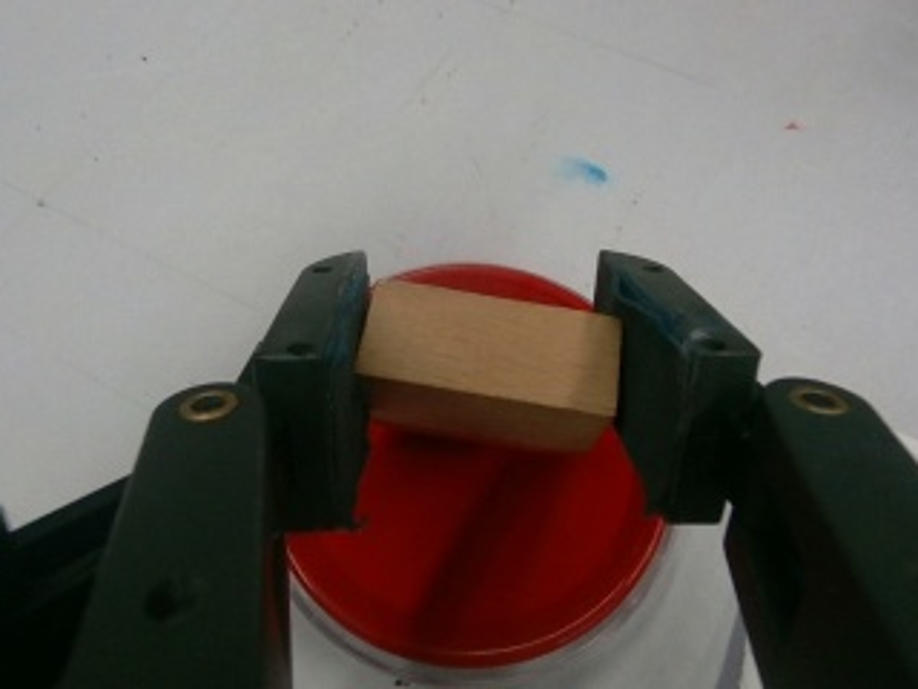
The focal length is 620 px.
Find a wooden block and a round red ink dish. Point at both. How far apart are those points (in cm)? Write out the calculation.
Wooden block: at (489, 368), depth ~ 8.8 cm
Round red ink dish: at (489, 572), depth ~ 10.6 cm
Difference in the image plane ~ 3.6 cm
Depth difference = 10.6 - 8.8 = 1.8 cm
Total distance = sqrt(difference in the image plane**2 + depth difference**2) = sqrt(3.6**2 + 1.8**2) = 4.0 cm
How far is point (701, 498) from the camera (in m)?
0.079
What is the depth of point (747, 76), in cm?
17.5
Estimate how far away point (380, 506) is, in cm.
11.0
